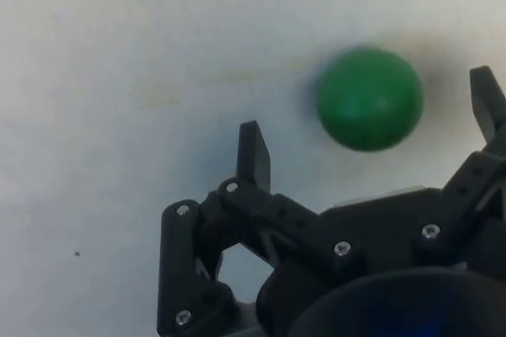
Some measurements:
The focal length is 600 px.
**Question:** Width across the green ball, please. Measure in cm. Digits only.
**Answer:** 4.2

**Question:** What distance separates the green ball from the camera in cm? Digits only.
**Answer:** 23.3

